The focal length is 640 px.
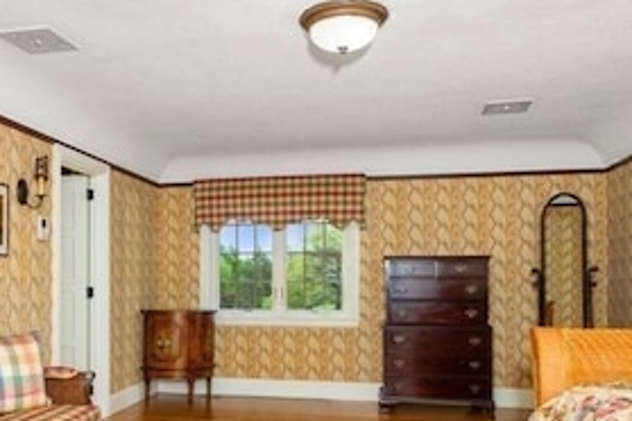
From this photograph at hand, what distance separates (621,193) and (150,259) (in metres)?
4.41

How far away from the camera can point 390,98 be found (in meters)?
4.74

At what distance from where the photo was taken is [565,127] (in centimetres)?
573

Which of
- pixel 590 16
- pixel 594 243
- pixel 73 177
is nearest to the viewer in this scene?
pixel 590 16

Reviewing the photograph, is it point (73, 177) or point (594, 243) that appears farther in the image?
point (594, 243)

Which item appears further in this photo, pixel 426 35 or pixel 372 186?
pixel 372 186

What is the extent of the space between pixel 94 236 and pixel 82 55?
2.15 m

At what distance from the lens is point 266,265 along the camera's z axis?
22.1ft

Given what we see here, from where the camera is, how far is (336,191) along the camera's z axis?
6.38m

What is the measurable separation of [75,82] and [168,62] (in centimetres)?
72

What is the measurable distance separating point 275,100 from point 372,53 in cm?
104

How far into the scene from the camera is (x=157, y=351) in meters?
5.89

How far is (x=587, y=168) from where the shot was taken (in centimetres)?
634

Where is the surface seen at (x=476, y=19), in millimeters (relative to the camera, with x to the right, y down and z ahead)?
(757, -913, 3410)

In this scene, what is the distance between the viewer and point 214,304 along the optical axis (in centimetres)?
668

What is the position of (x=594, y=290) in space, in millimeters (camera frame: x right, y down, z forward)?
(2555, 787, 6347)

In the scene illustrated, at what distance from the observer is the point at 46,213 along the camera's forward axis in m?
4.40

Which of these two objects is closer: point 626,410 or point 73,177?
point 626,410

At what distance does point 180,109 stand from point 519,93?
239 cm

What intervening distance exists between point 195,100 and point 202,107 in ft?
0.58

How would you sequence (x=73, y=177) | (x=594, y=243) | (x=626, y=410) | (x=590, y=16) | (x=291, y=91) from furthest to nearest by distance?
(x=594, y=243), (x=73, y=177), (x=291, y=91), (x=590, y=16), (x=626, y=410)

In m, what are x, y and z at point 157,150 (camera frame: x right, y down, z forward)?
(-1.54, -0.56, 6.13)

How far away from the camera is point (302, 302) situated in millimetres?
6613
